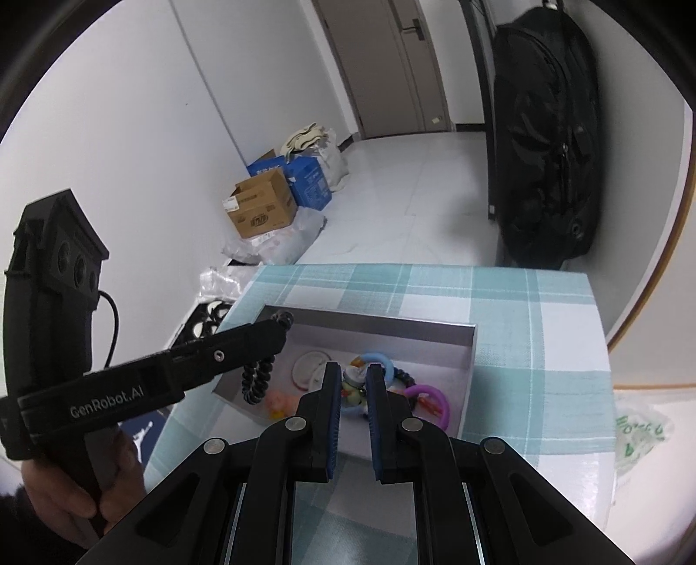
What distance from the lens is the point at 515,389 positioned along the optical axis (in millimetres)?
177

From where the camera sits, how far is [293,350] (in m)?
0.268

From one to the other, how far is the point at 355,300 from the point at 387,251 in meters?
0.751

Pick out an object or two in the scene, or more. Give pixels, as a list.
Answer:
- purple ring (429, 398)

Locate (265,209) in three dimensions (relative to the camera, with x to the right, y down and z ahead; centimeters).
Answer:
(-37.3, -38.8, 104.0)

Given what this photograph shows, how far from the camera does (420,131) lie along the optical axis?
1.984m

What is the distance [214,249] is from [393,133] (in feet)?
6.272

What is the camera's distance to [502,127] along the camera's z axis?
13.05 inches

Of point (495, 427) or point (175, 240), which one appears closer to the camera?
point (495, 427)

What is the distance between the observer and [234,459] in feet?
0.210

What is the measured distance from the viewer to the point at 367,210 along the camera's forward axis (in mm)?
1254

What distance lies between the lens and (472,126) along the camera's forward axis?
175.9 centimetres

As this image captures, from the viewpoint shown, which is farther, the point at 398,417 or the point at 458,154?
the point at 458,154

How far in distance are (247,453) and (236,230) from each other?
1220mm

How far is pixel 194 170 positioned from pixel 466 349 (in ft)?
3.985

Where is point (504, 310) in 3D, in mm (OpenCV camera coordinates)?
(144, 9, 228)

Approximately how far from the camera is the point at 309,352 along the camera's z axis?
0.260 meters

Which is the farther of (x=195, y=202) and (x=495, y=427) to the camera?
(x=195, y=202)
